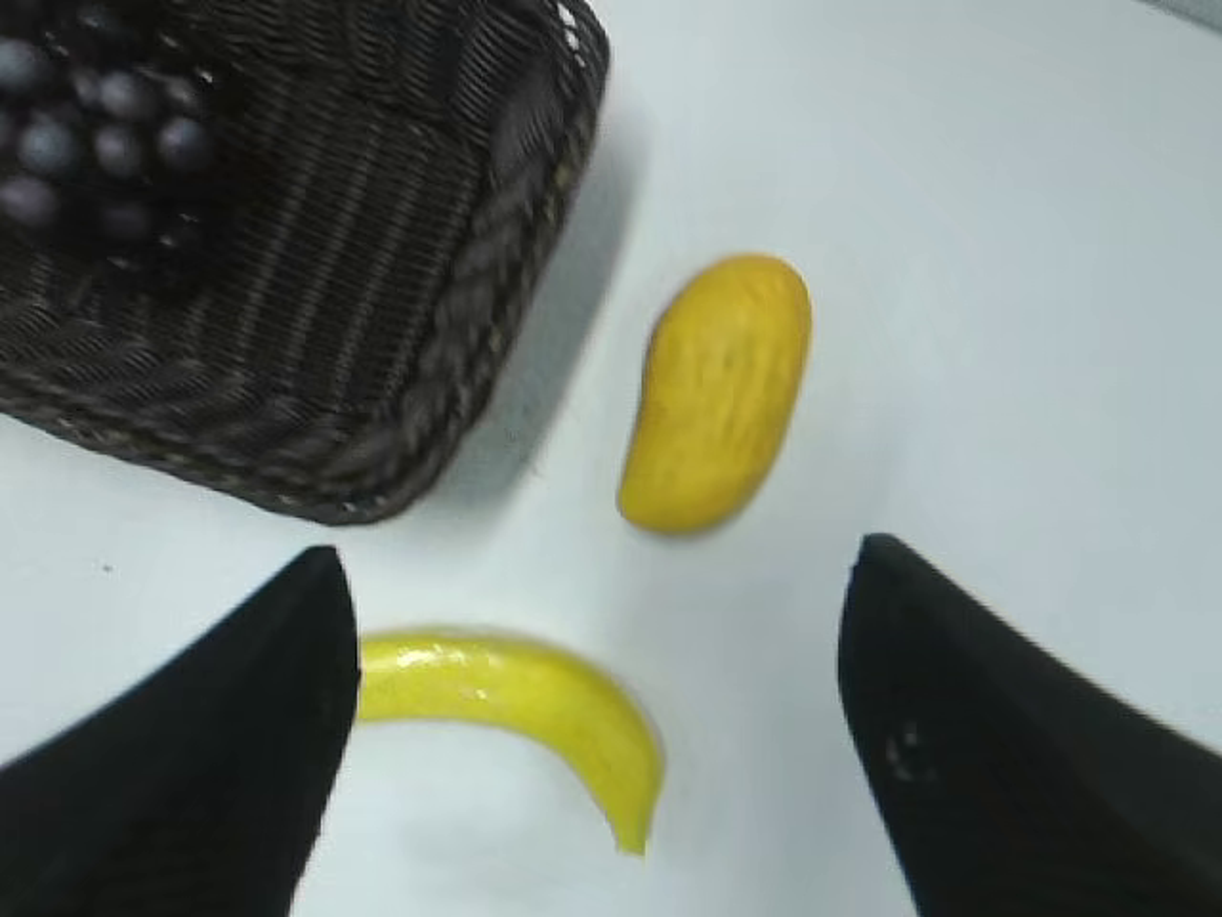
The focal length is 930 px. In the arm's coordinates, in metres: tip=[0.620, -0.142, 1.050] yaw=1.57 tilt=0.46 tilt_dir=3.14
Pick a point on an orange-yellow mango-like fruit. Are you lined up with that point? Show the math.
Orange-yellow mango-like fruit: at (716, 392)
Spot straight below the gripper: (592, 506)
Error right in the picture: about 0.044 m
Error up in the picture: about 0.043 m
Picture right, in the arm's axes = (cos(yaw), sin(yaw)) = (cos(1.57), sin(1.57)) = (0.001, 1.000)
Picture up, in the arm's axes = (-sin(yaw), cos(yaw)) = (-1.000, 0.001)
Move = error right * picture right + error up * picture up = 0.044 * (0.001, 1.000) + 0.043 * (-1.000, 0.001) = (-0.043, 0.044) m
Goal = tip + move = (0.620, -0.142) + (-0.043, 0.044) = (0.577, -0.098) m
Length of the move = sqrt((-0.043)^2 + 0.044^2) = 0.062 m
Lined up (within 0.02 m)? 0.062 >= 0.02, so no
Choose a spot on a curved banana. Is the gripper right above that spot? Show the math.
Curved banana: at (535, 705)
Spot straight below the gripper: (592, 506)
Error right in the picture: about -0.021 m
Error up in the picture: about -0.070 m
Picture right, in the arm's axes = (cos(yaw), sin(yaw)) = (cos(1.57), sin(1.57)) = (0.001, 1.000)
Picture up, in the arm's axes = (-sin(yaw), cos(yaw)) = (-1.000, 0.001)
Move = error right * picture right + error up * picture up = -0.021 * (0.001, 1.000) + (-0.070) * (-1.000, 0.001) = (0.070, -0.021) m
Goal = tip + move = (0.620, -0.142) + (0.070, -0.021) = (0.690, -0.163) m
Length of the move = sqrt(0.070^2 + (-0.021)^2) = 0.073 m
Lined up (within 0.02 m)? 0.073 >= 0.02, so no
